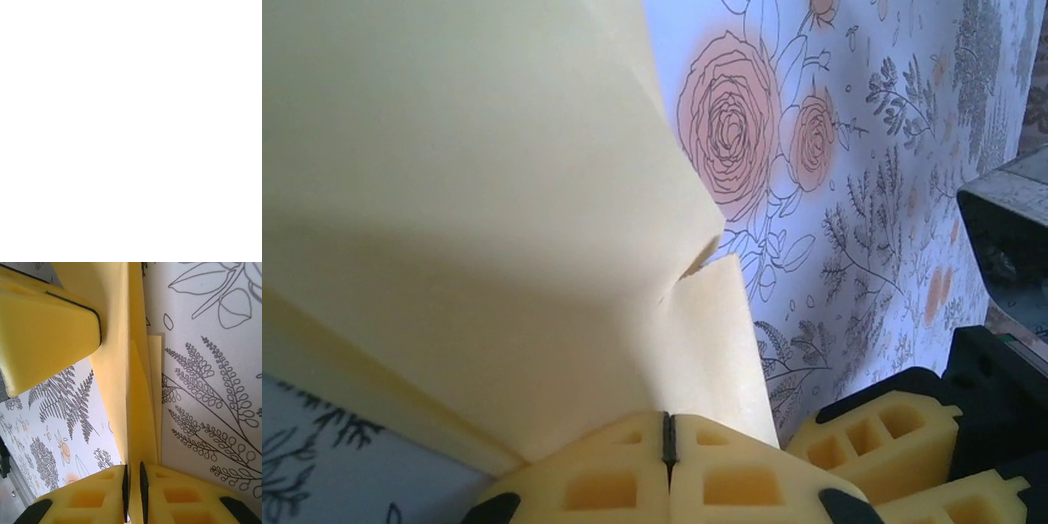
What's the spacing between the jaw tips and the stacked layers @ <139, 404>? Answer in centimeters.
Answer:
3.4 cm
